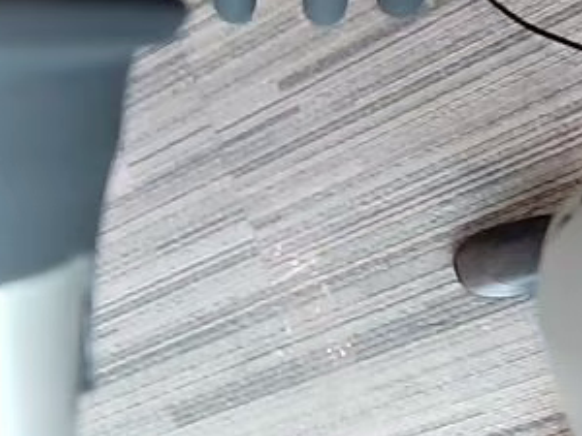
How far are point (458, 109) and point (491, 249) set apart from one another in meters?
0.14

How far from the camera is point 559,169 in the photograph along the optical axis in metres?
0.56

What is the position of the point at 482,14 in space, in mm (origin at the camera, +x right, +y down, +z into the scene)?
(186, -201, 574)

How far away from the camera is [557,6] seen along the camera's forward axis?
0.56m

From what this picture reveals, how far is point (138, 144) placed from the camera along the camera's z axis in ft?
2.19

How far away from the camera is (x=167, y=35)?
0.189 feet

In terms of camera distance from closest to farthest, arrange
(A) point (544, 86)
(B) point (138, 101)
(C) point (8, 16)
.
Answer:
(C) point (8, 16)
(A) point (544, 86)
(B) point (138, 101)

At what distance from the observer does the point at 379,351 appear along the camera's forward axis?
0.60m

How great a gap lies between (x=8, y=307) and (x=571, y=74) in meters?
0.59

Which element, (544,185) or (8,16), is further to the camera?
(544,185)

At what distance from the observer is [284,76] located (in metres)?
0.62

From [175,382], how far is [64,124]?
63.9cm

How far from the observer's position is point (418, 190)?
591 mm

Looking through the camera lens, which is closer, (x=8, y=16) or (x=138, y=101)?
(x=8, y=16)

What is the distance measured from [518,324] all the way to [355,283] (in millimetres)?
150

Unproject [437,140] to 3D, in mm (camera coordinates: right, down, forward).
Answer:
(143, -78, 586)

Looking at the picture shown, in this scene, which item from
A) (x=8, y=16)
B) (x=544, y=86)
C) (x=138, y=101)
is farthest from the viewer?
(x=138, y=101)

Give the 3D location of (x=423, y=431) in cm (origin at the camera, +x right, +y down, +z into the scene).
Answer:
(12.3, 19.9, 59.3)

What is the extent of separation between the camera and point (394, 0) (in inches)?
7.60

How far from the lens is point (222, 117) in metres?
0.64

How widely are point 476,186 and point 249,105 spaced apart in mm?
247

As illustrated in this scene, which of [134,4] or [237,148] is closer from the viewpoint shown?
[134,4]

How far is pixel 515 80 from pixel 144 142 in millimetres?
399
